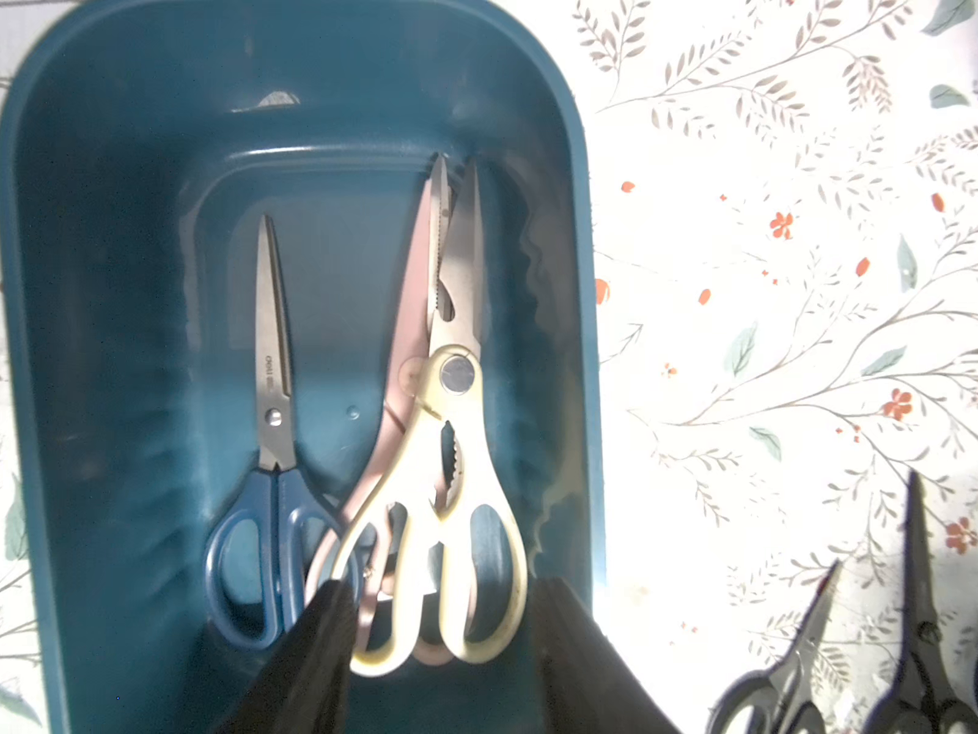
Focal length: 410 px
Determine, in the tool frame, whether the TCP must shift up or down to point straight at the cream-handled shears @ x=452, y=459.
down
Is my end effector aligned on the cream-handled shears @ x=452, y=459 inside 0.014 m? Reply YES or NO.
NO
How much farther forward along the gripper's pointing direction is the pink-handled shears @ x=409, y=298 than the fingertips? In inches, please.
4.3 in
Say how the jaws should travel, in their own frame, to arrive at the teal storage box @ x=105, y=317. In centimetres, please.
11.0 cm left / 4.0 cm up / 6.6 cm forward
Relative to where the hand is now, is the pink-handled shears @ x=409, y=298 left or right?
left
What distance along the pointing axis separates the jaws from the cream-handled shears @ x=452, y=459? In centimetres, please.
7.7 cm
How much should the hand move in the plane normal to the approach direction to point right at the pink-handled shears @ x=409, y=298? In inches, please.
0.5 in left / 1.3 in up
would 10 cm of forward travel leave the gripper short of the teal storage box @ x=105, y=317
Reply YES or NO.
NO
